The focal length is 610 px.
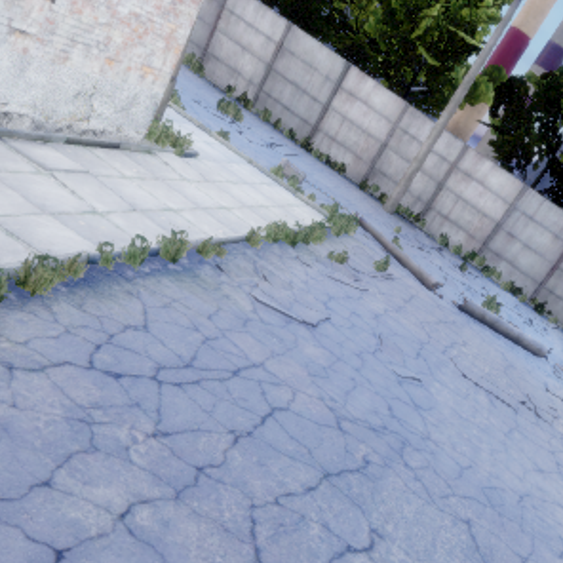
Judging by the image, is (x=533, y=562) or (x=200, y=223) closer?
(x=533, y=562)

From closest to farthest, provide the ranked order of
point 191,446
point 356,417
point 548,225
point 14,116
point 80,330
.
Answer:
point 191,446 → point 80,330 → point 356,417 → point 14,116 → point 548,225

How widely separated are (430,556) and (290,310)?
16.4 ft

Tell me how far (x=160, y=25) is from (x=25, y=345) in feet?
26.6

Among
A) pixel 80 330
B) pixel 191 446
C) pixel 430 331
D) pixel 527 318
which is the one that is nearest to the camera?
pixel 191 446

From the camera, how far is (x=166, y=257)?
30.5 ft

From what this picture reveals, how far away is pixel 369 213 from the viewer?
72.9ft

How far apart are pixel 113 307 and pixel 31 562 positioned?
3780mm

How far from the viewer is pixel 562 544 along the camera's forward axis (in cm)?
761

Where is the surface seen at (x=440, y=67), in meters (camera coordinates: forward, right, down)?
(26.63, 6.81, -8.72)

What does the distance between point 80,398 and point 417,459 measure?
4360 mm

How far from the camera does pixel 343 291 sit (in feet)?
41.2

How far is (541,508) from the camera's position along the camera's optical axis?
27.2 ft

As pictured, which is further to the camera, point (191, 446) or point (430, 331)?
point (430, 331)

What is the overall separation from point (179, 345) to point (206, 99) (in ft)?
58.4

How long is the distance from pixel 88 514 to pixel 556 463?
28.8 ft

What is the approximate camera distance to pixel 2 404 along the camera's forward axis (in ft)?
17.0

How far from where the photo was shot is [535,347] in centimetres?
1665

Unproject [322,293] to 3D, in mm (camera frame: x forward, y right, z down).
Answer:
(11764, 833, 294)

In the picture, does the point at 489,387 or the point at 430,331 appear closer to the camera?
the point at 489,387

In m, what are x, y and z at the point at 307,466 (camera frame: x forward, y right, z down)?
(6.39, 0.29, 2.02)

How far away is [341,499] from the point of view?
6.15 m

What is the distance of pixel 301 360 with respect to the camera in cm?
869
